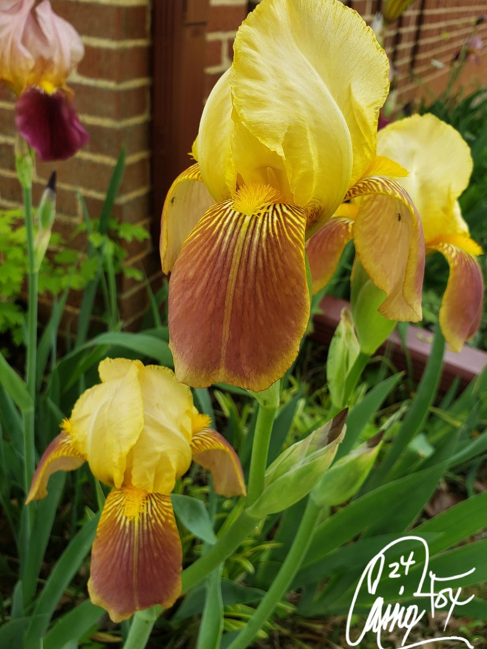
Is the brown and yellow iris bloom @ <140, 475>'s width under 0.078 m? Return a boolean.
False
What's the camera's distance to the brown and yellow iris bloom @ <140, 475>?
45.7 cm.
